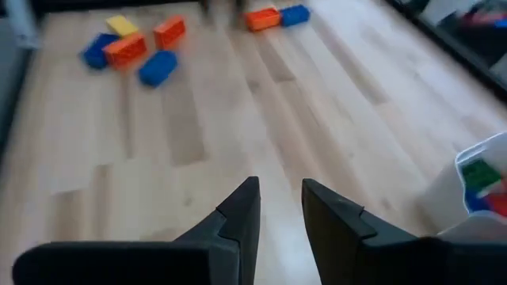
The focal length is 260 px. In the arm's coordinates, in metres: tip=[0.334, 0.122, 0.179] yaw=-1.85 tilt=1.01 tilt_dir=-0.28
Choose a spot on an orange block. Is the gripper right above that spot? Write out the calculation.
Orange block: pixel (169, 31)
Spot straight below the gripper: (266, 274)
Gap right in the image ≈ -0.163 m
Gap up in the image ≈ 0.375 m
Image right, in the arm's axes = (cos(yaw), sin(yaw)) = (cos(-1.85), sin(-1.85)) = (-0.276, -0.961)
Image up, in the arm's axes = (-sin(yaw), cos(yaw)) = (0.961, -0.276)
Move = gap right * image right + gap up * image up = -0.163 * (-0.276, -0.961) + 0.375 * (0.961, -0.276) = (0.405, 0.053) m
Target = tip + move = (0.334, 0.122) + (0.405, 0.053) = (0.739, 0.175) m
Distance to move = sqrt(0.405^2 + 0.053^2) = 0.408 m
Lined up (within 0.02 m)? 0.408 >= 0.02, so no
